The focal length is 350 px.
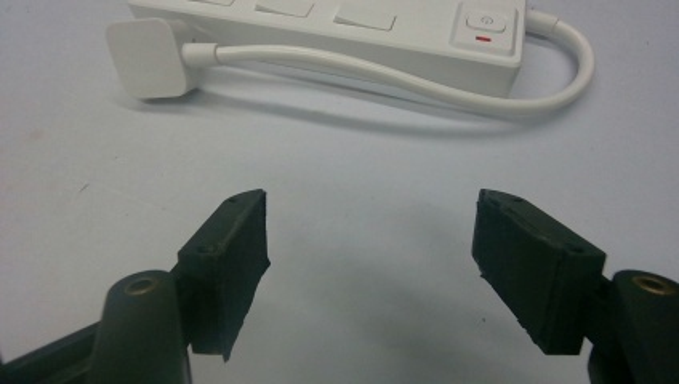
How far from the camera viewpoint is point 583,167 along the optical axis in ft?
0.49

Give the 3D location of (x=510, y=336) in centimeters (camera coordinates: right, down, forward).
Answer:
(5.8, 4.9, 11.6)

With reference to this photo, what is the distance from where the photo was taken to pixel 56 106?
18.4 centimetres

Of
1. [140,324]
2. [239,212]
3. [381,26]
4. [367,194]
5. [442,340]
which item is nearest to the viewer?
[140,324]

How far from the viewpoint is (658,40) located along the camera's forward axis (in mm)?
193

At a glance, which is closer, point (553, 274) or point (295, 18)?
point (553, 274)

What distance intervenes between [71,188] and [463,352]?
0.577 ft

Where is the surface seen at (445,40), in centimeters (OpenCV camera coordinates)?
(5.0, -7.1, 16.1)

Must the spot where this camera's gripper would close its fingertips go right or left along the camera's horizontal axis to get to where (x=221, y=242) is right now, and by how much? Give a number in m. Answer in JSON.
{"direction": "left", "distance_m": 0.033}

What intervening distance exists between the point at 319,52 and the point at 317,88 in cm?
3.2

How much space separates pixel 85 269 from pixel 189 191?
49 mm

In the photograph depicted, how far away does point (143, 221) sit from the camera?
5.71 inches

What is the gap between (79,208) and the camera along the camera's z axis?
5.88 inches

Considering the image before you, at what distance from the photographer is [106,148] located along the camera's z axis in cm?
16.7

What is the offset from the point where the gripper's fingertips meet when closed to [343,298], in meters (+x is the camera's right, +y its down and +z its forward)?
(-0.007, 0.030, 0.013)

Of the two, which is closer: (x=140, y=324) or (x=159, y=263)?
(x=140, y=324)

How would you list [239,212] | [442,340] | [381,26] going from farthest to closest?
[381,26] → [442,340] → [239,212]

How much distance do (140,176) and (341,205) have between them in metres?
0.09

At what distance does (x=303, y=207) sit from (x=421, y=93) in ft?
0.23

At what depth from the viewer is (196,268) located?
67 millimetres

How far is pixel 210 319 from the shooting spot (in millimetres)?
69

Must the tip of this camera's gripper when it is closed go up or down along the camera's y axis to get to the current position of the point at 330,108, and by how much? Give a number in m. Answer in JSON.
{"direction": "up", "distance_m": 0.051}

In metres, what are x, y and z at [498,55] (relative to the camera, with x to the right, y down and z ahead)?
(0.072, -0.061, 0.154)

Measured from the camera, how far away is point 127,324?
55mm

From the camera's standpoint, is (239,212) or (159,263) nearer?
(239,212)

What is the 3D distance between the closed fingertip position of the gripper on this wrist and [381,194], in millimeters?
37

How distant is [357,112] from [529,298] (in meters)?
0.12
